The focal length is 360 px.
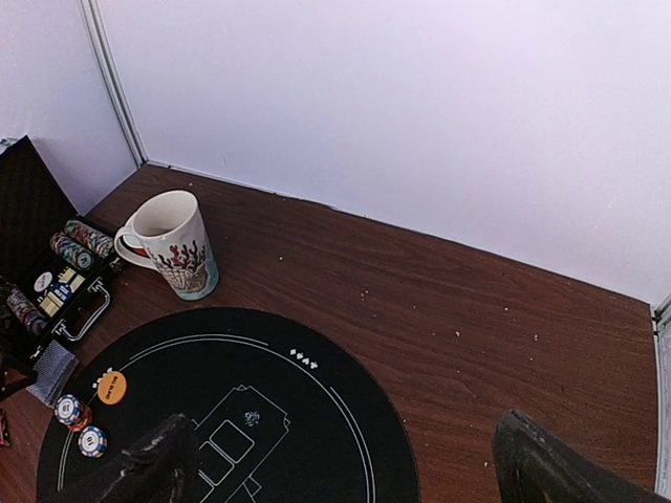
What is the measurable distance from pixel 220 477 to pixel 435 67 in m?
0.536

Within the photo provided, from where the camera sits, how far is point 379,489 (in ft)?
1.005

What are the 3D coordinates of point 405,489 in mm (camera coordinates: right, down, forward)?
(66, 249, 305)

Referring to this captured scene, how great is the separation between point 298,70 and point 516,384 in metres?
0.516

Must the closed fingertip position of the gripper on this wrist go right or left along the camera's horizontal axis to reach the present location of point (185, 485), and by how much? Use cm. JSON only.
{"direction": "left", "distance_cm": 4.7}

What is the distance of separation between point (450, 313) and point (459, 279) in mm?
64

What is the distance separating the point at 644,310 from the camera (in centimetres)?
42.6

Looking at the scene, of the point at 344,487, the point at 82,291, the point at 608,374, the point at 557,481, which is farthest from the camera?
the point at 82,291

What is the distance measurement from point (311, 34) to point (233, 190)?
34.8 centimetres

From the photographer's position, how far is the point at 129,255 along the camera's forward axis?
44.7 cm

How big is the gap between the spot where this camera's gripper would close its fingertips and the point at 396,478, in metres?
0.294

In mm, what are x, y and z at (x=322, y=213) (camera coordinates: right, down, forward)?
(-31, -60, 610)

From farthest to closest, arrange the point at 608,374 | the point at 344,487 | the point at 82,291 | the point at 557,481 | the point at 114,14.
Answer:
the point at 114,14 > the point at 82,291 > the point at 608,374 > the point at 344,487 > the point at 557,481

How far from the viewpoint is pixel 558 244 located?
0.467 metres

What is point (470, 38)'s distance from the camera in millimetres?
345

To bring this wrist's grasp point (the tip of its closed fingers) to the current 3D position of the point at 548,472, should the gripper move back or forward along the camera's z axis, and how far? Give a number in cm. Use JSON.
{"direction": "back", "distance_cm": 3.0}

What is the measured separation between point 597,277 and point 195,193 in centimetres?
74.5

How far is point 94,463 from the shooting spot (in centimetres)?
30.9

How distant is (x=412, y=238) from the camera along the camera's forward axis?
1.832 feet

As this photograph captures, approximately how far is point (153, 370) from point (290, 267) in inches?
9.77

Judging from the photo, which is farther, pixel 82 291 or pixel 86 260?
pixel 86 260

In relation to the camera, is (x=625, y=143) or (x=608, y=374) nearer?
(x=625, y=143)

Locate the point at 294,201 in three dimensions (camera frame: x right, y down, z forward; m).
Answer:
(-0.084, -0.084, 0.636)

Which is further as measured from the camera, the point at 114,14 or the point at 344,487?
the point at 114,14

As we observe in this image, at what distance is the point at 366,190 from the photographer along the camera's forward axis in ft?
1.870

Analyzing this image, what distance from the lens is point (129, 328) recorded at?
0.452 meters

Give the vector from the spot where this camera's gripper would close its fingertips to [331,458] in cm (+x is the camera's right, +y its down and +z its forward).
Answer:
(-1.1, 16.8, 24.1)
